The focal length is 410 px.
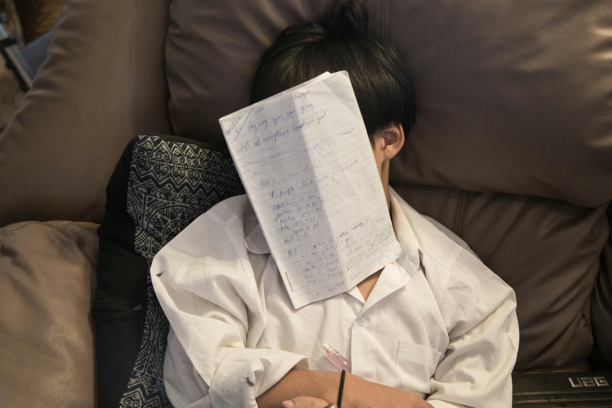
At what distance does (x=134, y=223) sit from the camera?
0.74 m

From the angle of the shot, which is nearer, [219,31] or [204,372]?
[204,372]

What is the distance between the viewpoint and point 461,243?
808 millimetres

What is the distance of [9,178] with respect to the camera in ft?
2.66

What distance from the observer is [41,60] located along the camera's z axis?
1321 mm

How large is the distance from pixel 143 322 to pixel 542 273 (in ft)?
2.43

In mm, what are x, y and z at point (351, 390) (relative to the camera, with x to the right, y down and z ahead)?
(67, 278, 611)

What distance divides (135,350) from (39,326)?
153mm

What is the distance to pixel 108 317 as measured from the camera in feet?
2.23

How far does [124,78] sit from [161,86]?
2.9 inches

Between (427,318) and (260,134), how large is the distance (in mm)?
416

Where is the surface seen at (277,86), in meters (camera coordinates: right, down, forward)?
(-0.05, -0.19, 0.67)

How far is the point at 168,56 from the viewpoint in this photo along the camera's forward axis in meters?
0.85

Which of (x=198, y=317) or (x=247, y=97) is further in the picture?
(x=247, y=97)

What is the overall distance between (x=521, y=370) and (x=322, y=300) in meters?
0.49

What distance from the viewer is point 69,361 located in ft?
2.10

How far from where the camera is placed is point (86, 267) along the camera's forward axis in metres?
0.75

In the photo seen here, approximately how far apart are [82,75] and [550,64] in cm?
86

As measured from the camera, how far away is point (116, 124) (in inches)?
32.6

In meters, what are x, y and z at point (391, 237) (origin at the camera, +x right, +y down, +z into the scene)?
(0.15, 0.06, 0.70)
